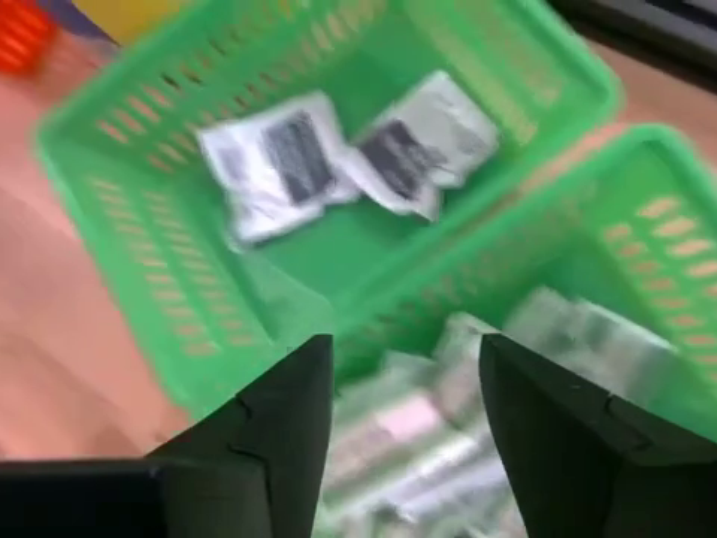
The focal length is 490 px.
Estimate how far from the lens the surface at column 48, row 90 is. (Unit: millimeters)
The surface at column 48, row 90 lies at roughly 236 millimeters from the camera.
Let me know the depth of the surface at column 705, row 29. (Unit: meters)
Looking through the camera, the surface at column 705, row 29 is about 0.171 meters away.
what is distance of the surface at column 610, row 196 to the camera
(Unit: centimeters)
The distance from the camera to the surface at column 610, row 196 is 15.0 centimeters.
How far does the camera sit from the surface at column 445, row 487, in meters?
Relative to the camera, the surface at column 445, row 487 sits at a depth of 0.150 meters.
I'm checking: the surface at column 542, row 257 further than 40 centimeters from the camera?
no
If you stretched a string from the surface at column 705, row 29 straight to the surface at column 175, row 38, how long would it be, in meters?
The segment joining the surface at column 705, row 29 and the surface at column 175, row 38 has a length of 0.187 meters.
